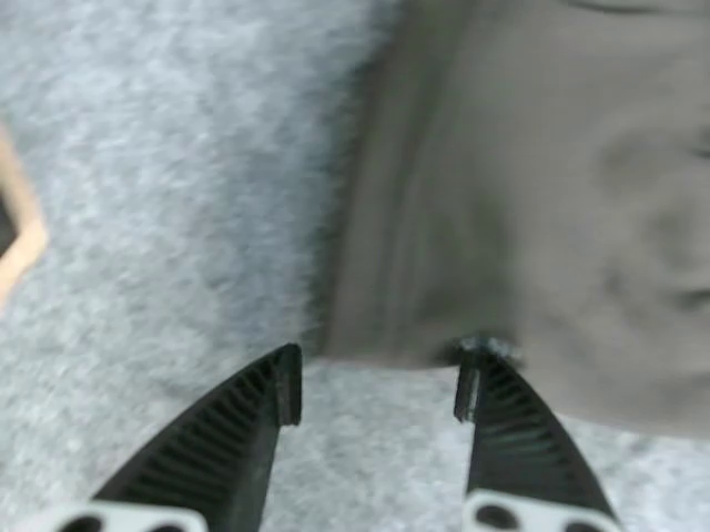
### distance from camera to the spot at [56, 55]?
119 millimeters

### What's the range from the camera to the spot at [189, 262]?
123 millimeters

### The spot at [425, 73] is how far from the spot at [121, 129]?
75 millimeters

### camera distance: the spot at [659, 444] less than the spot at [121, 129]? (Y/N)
N

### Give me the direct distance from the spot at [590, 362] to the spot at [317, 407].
73 millimeters

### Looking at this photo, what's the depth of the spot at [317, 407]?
126 millimeters

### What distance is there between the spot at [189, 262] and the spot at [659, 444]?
137 millimeters

